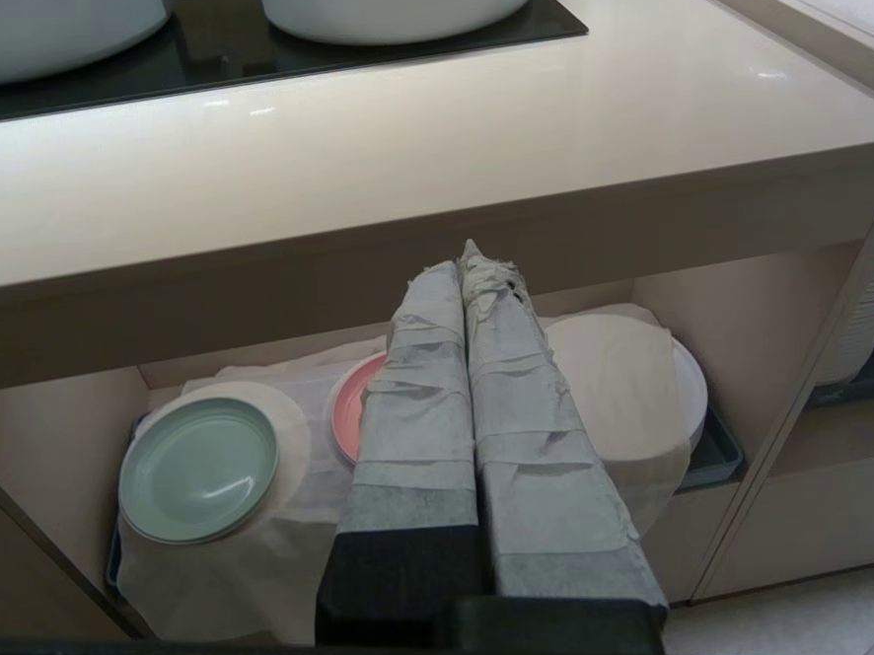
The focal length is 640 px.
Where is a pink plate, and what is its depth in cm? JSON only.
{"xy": [342, 426], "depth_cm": 77.2}
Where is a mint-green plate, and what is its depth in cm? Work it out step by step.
Pixel: (202, 461)
Endpoints: (122, 510), (275, 434)
Size in the image = sqrt((275 - 122)**2 + (510 - 434)**2) = 171 px
Real size ~ 18.9 cm
Distance = focal length * real size / size in the image = 640 * 18.9 / 171 = 70.7 cm
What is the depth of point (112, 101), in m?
0.60
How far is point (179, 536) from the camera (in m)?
0.70
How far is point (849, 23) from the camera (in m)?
0.53
